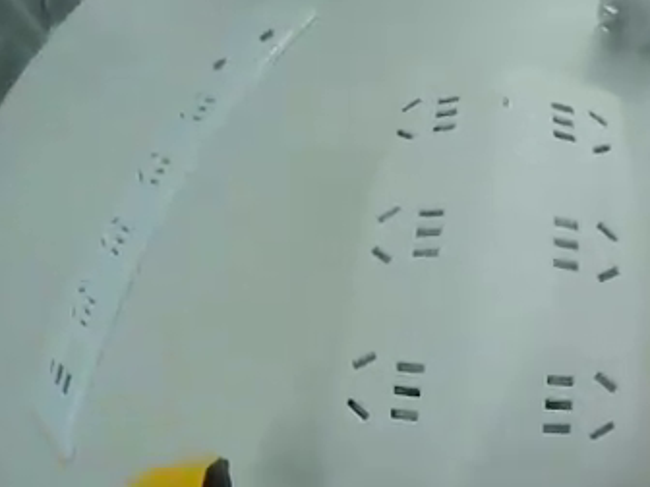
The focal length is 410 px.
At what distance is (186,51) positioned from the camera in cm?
23.0

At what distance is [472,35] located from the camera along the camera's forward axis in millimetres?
175

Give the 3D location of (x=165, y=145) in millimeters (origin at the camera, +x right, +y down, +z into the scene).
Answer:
(-86, -50, 200)

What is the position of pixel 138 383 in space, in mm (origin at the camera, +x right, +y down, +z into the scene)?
(-84, 56, 156)

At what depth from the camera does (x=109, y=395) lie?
0.523 ft

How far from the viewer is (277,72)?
0.642 feet

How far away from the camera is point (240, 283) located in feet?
0.513

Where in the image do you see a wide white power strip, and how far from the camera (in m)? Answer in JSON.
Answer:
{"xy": [486, 368], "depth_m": 0.095}

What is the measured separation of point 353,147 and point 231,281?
71mm

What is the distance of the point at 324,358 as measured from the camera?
0.135 m

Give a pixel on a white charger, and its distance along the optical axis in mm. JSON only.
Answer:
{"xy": [645, 4], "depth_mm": 128}

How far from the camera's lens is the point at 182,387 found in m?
0.149

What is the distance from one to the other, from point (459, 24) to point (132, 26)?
0.261 meters

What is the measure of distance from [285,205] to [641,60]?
191mm

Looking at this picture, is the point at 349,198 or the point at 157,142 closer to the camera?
the point at 349,198

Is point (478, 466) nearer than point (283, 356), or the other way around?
point (478, 466)

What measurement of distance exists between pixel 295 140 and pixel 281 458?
126mm

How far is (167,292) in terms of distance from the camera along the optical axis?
0.545 ft

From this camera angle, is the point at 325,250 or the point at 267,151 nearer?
the point at 325,250
